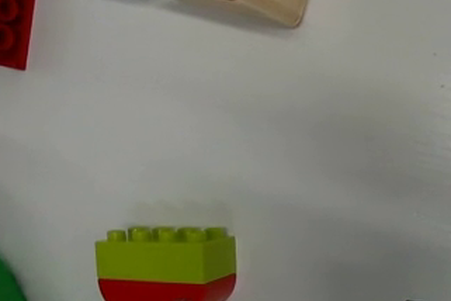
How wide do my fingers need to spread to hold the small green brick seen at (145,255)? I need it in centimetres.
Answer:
2.6 cm
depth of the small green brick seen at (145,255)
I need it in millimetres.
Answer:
267 mm
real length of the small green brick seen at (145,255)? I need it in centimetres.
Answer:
7.0 cm
